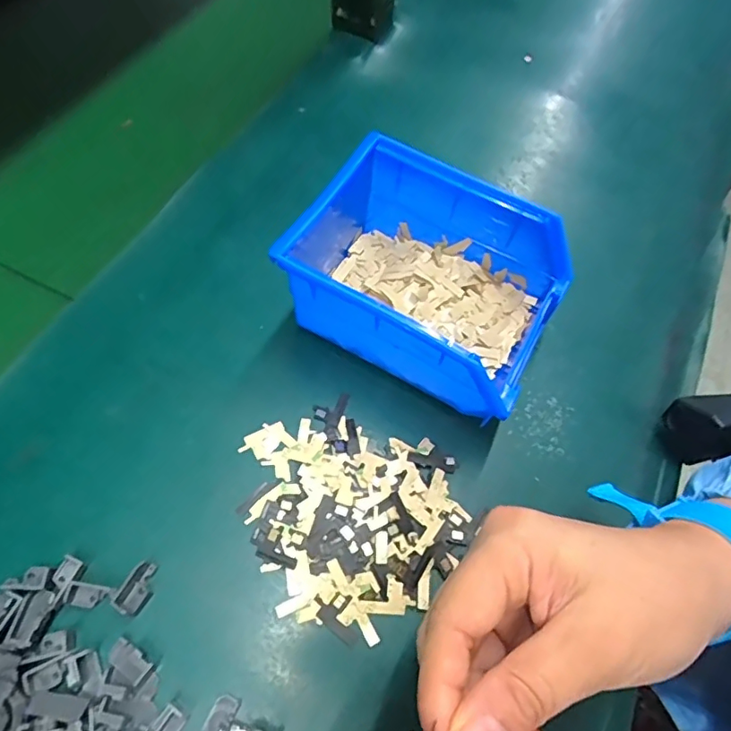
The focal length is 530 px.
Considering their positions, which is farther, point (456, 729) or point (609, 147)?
point (609, 147)

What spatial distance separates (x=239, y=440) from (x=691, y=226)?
14.07 inches

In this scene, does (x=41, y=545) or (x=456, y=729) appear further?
(x=41, y=545)

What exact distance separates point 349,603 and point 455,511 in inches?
2.77

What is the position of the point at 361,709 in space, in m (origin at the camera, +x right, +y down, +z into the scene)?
(-0.002, 0.152, 0.235)

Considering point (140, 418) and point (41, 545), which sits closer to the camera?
point (41, 545)

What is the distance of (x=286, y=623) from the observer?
24.6 centimetres

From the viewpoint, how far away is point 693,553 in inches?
7.31

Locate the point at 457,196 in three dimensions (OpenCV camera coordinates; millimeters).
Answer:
(52, -96, 301)

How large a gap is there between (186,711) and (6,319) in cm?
24.0

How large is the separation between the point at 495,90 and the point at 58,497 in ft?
1.46

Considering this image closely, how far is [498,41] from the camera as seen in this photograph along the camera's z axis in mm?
492

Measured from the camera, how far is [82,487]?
0.27 metres

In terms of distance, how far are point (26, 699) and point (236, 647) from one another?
0.08m

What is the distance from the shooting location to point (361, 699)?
23.6cm

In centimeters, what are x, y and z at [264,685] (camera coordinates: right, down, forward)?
(-4.5, 14.2, 23.6)

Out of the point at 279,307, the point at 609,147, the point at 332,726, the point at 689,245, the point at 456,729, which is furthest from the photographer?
the point at 609,147

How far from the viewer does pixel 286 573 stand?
0.835ft

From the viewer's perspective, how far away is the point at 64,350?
0.30 metres

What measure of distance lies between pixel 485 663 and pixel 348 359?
0.570ft

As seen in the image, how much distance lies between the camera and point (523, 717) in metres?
0.16

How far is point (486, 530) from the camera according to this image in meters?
0.18

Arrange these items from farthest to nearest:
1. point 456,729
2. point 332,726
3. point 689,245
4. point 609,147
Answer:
point 609,147, point 689,245, point 332,726, point 456,729
